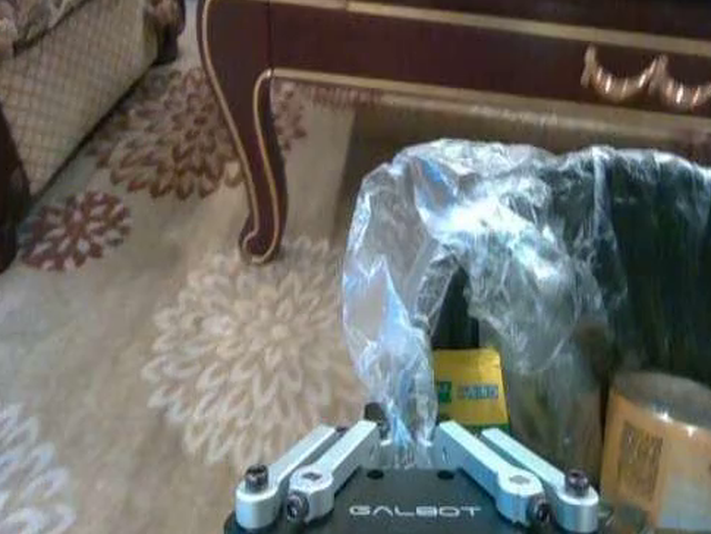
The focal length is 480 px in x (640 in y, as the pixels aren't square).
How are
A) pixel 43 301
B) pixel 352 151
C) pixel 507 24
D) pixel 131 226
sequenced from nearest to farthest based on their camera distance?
pixel 507 24, pixel 43 301, pixel 131 226, pixel 352 151

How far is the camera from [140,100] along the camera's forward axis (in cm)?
138.3

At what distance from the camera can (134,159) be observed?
119.8 centimetres

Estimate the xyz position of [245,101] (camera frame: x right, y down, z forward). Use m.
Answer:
(-0.196, -0.221, 0.857)

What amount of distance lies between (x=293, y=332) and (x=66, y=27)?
0.738m

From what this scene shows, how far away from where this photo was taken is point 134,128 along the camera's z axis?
4.234 feet

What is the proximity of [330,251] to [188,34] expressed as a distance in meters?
1.009

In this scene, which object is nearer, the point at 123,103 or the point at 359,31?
the point at 359,31

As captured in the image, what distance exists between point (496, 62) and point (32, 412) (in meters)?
0.828

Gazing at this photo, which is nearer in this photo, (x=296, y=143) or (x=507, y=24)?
(x=507, y=24)

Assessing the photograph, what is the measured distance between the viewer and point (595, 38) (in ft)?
2.404

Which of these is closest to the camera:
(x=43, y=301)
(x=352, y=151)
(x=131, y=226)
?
(x=43, y=301)

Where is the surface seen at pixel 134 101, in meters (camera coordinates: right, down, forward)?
(-0.628, -0.352, 1.372)

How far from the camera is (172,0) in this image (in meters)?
1.439

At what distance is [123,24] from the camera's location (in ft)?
4.185

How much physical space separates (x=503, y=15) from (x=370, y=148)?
22.87 inches

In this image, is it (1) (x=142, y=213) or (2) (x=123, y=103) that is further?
(2) (x=123, y=103)

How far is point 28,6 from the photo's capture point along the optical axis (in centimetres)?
90.1

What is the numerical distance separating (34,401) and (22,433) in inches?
1.77

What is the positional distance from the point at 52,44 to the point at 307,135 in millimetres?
587

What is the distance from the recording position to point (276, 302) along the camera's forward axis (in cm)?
90.8

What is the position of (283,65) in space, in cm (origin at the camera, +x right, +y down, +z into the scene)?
(-12.2, -25.8, 81.4)

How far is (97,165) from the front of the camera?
1.172 meters
